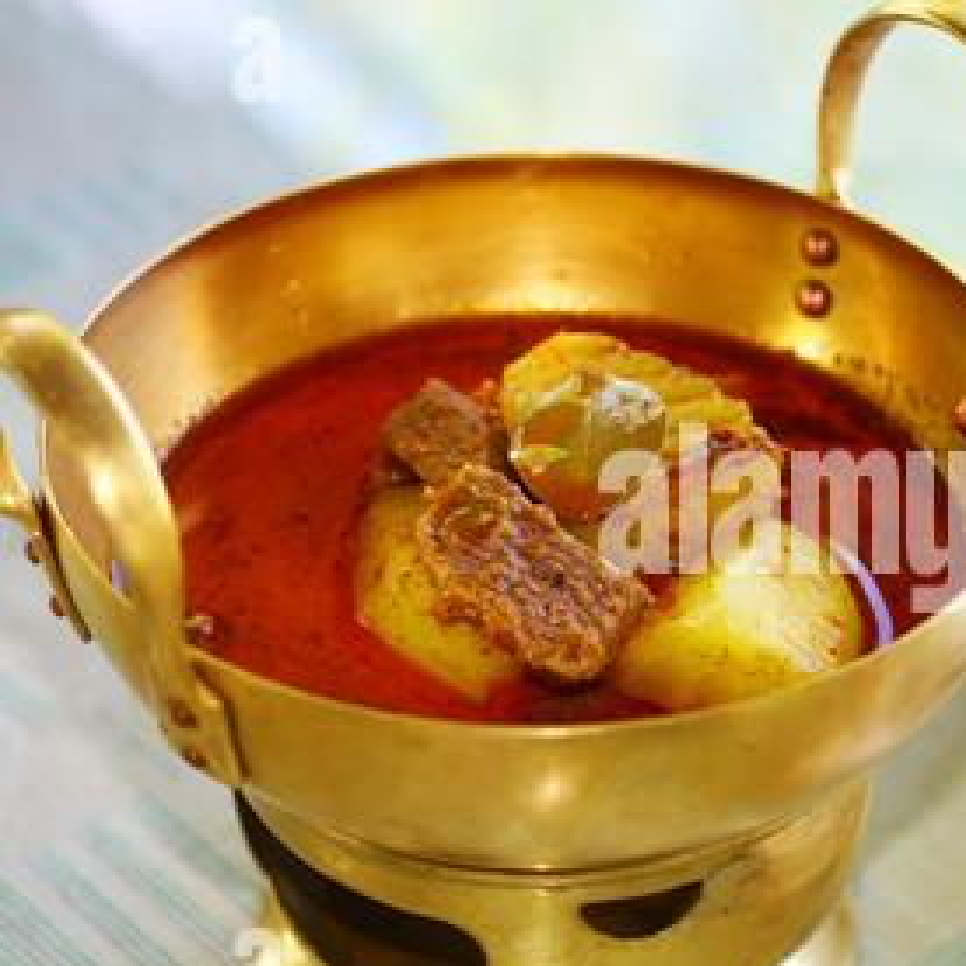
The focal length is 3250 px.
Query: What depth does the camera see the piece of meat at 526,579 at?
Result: The piece of meat at 526,579 sits about 46.5 centimeters away.
